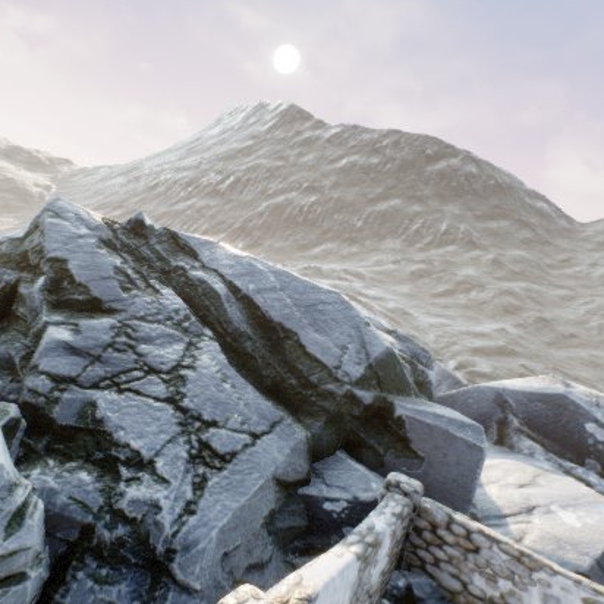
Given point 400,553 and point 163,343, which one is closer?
point 400,553

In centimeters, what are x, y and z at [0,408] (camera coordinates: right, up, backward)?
(-612, -216, -888)

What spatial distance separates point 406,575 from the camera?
9990 mm

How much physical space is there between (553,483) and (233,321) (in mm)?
10048

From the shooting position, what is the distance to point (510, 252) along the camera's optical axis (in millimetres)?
76882

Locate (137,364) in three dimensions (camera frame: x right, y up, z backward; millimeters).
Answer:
(-3792, -1416, -10368)

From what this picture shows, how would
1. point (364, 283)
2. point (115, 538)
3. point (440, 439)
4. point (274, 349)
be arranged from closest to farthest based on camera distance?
point (115, 538) → point (440, 439) → point (274, 349) → point (364, 283)

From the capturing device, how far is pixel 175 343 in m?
11.4

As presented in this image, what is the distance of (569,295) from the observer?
216 feet

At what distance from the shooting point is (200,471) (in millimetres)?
8877

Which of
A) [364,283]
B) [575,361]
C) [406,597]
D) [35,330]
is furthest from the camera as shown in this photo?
[364,283]

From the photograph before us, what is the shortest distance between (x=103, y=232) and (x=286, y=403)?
760 centimetres

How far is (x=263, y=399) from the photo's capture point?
11.0m

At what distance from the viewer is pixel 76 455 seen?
8.76 m

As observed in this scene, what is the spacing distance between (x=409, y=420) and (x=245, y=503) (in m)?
5.32

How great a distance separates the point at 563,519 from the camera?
41.9 ft

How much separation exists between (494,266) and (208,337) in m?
65.9

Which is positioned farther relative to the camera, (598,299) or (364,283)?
(598,299)

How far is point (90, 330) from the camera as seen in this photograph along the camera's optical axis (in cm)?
1063

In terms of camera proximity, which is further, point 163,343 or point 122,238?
point 122,238

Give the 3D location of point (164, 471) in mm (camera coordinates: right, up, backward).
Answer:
(-2548, -3092, -8517)

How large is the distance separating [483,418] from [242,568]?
1256 centimetres

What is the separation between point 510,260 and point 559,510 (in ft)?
217
